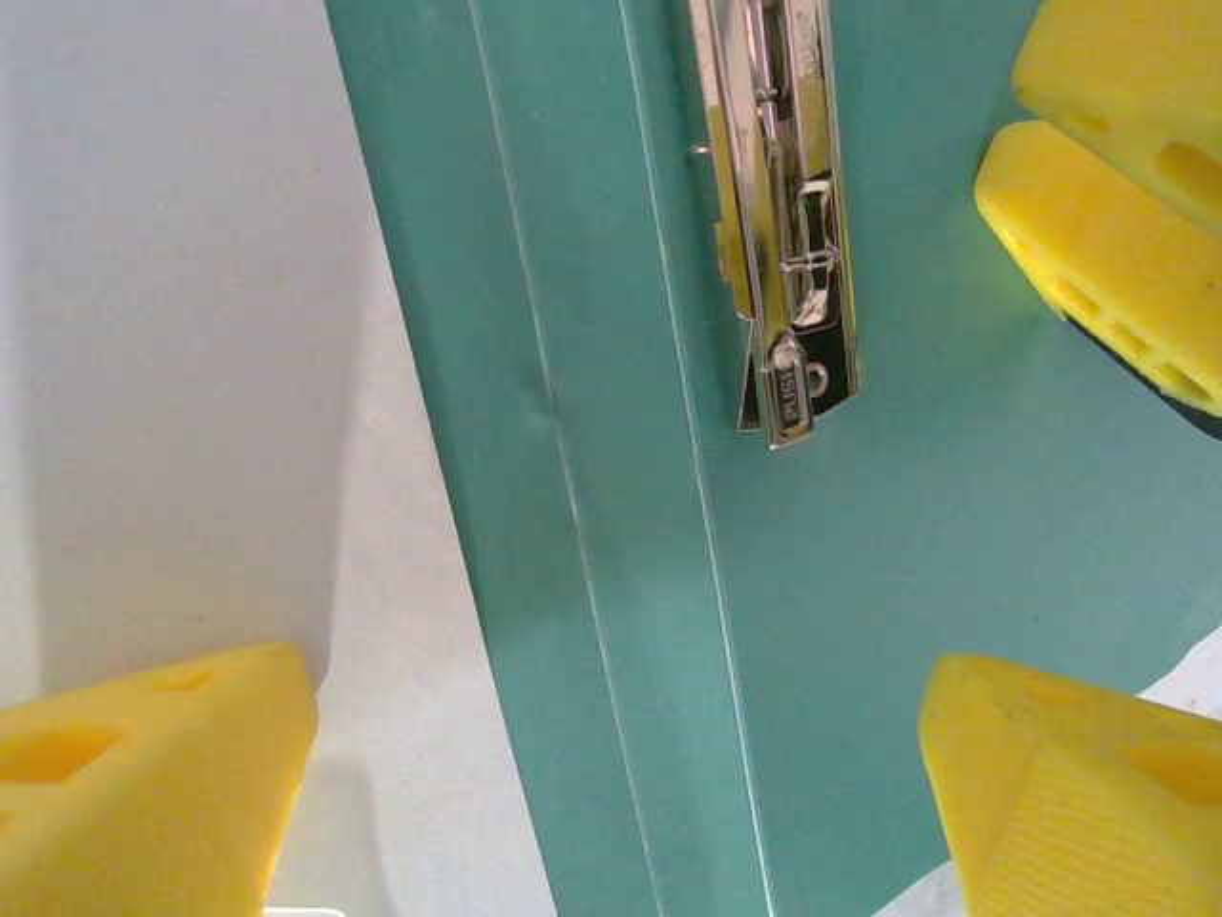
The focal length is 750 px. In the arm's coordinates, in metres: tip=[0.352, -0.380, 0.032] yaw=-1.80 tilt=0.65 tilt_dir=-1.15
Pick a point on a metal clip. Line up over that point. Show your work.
Metal clip: at (760, 48)
Spot straight below the gripper: (562, 647)
Offset right in the picture ≈ 0.027 m
Offset up in the picture ≈ 0.084 m
Picture right, in the arm's axes = (cos(yaw), sin(yaw)) = (cos(-1.80), sin(-1.80)) = (-0.227, -0.974)
Picture up, in the arm's axes = (-sin(yaw), cos(yaw)) = (0.974, -0.227)
Move = offset right * picture right + offset up * picture up = 0.027 * (-0.227, -0.974) + 0.084 * (0.974, -0.227) = (0.076, -0.045) m
New position = tip + move = (0.352, -0.380) + (0.076, -0.045) = (0.428, -0.425) m
Length of the move = sqrt(0.076^2 + (-0.045)^2) = 0.088 m
Lined up before moving (within 0.02 m)? 0.088 >= 0.02, so no
